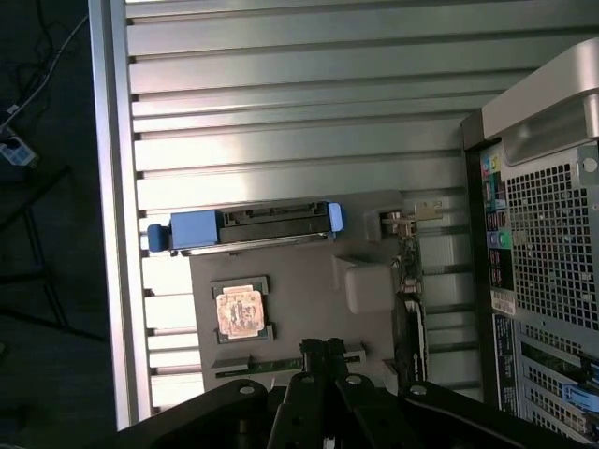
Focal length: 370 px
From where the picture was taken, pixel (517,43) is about 37 cm away.
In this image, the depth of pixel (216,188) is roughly 37 cm.
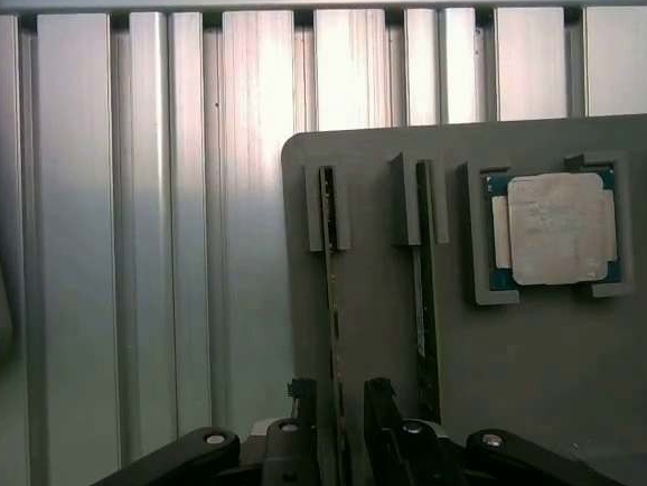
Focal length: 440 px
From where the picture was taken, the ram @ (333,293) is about 17 cm away.
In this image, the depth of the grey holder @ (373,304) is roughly 18 cm.
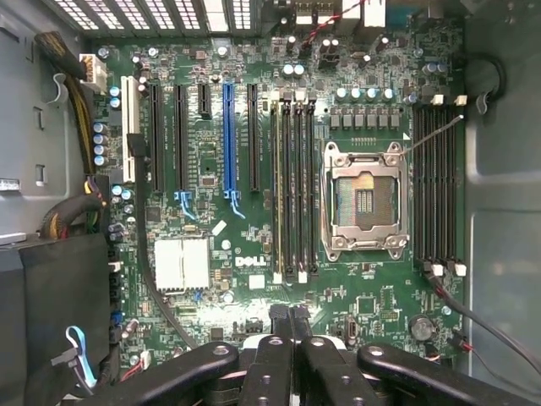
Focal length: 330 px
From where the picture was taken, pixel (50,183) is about 24 cm away.
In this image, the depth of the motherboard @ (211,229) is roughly 29 cm.
